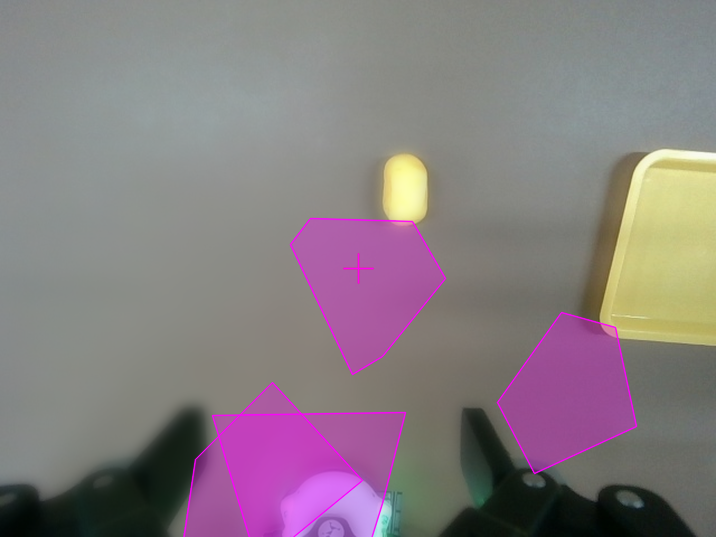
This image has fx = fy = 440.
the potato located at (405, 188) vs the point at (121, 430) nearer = the potato located at (405, 188)
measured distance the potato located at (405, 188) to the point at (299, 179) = 15 cm
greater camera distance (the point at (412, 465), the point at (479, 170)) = the point at (412, 465)
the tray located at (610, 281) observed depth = 60 cm
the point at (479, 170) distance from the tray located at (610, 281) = 24 cm
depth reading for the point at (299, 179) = 60 cm
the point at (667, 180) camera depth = 58 cm
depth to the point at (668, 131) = 56 cm
